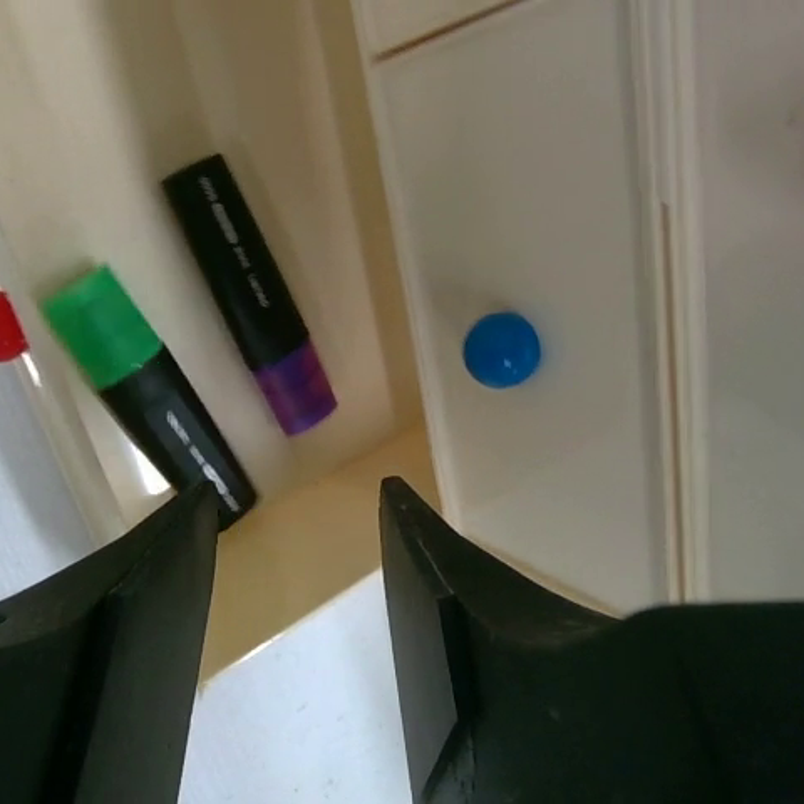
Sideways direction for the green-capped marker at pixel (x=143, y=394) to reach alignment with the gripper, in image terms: right.
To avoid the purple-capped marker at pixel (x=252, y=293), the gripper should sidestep right.
